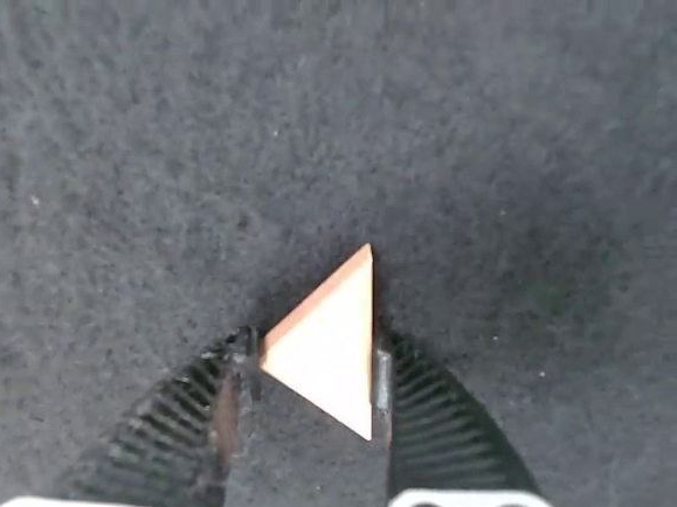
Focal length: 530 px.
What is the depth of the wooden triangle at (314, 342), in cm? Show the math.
Real size ≈ 2.3 cm
Opposite edges: (263, 342), (372, 342)
Apparent size = 372 − 263 = 109 px
Distance from the camera = focal length × real size / apparent size = 530 × 2.3 / 109 = 11.2 cm
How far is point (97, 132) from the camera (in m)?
0.095
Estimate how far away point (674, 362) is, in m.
0.113
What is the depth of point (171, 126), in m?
0.093
